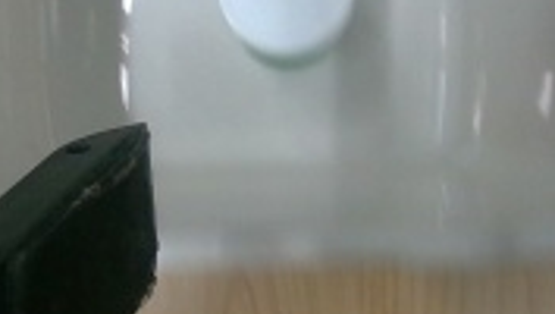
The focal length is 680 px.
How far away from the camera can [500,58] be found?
0.820 feet

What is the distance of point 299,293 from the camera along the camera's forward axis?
25.8cm

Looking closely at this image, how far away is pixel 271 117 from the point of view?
257 millimetres

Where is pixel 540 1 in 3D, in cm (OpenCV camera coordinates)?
(10.0, -5.9, 24.7)

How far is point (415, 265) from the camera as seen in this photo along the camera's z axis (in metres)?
0.26

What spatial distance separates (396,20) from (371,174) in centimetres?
5.9

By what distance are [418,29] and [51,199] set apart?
0.649 feet

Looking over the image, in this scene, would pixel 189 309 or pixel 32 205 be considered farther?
pixel 189 309

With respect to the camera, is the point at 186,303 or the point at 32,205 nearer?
the point at 32,205

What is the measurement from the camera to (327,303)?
0.847 feet

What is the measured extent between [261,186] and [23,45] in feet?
0.32

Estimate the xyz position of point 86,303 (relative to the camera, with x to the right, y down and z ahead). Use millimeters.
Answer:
(-22, 17, 82)

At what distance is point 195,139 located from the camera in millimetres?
258

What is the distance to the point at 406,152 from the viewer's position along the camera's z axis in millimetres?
256

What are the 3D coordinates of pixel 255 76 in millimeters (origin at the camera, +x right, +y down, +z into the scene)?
(-7, -30, 256)

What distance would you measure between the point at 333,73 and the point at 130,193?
0.17m

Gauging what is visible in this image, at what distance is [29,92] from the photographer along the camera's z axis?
0.806 ft

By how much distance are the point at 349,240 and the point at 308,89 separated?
0.192 feet

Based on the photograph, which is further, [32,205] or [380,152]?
[380,152]

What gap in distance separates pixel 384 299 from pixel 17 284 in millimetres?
205

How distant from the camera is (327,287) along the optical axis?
25.8 centimetres
